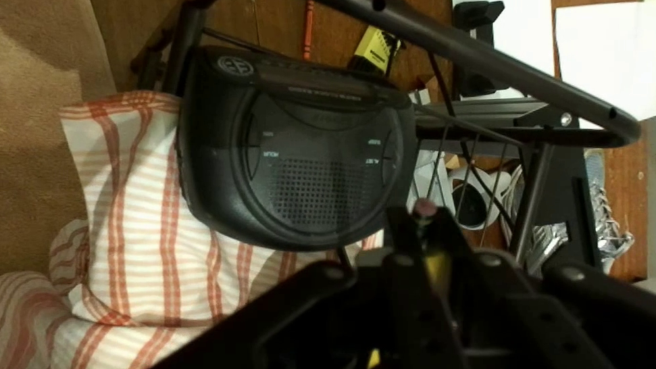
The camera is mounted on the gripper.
1. Tell me which of the surface at 277,160 and the surface at 595,234 sits nearer to the lens.
[1] the surface at 277,160 [2] the surface at 595,234
[1]
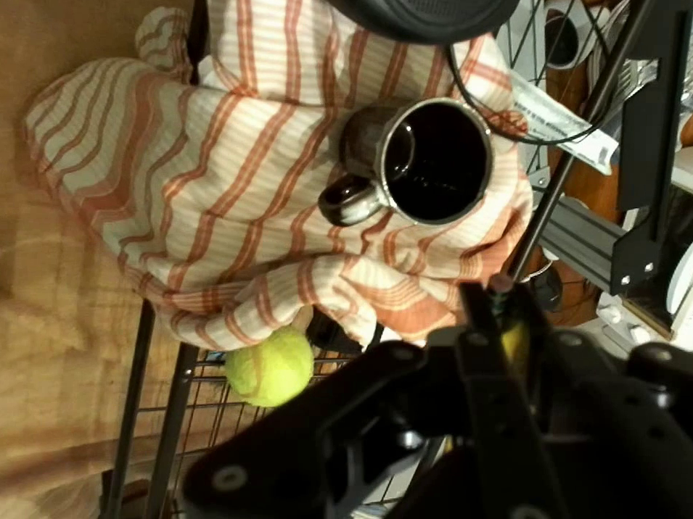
2. Tell me which of the surface at 512,201 and the surface at 310,241 sits nearer to the lens.
[1] the surface at 310,241 [2] the surface at 512,201
[1]
